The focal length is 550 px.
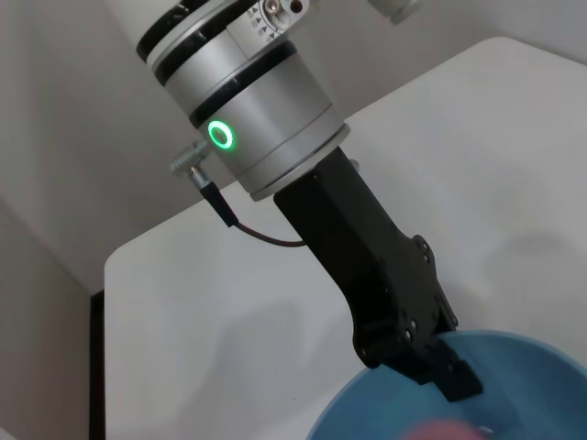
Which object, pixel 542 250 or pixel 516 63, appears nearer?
pixel 542 250

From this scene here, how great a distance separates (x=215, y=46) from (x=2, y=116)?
101.2cm

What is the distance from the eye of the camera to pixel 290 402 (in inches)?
18.29

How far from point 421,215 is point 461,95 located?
205 millimetres

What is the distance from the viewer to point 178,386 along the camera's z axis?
1.733 feet

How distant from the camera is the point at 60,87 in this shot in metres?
1.087

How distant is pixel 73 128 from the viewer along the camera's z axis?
1149mm

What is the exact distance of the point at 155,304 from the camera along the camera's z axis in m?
0.632

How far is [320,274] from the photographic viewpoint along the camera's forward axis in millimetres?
560

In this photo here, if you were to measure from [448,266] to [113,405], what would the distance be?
0.345m

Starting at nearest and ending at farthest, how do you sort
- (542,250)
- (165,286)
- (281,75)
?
(281,75), (542,250), (165,286)

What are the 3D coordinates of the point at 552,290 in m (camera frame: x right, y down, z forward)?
(0.196, 0.053, 0.434)

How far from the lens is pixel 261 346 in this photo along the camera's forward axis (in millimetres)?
524

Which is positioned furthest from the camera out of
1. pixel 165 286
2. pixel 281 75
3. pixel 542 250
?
pixel 165 286

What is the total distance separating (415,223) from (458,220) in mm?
43

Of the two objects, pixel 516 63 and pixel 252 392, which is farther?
pixel 516 63

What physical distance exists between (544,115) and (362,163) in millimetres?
200

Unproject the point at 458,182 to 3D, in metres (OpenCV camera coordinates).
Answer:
(0.161, -0.039, 0.567)

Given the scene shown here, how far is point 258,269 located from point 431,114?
0.284 metres

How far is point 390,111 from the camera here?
719mm

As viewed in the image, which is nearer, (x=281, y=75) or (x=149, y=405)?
(x=281, y=75)

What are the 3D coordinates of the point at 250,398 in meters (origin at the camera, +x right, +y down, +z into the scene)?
(-0.043, 0.154, 0.485)

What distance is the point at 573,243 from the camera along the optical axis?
0.456 metres
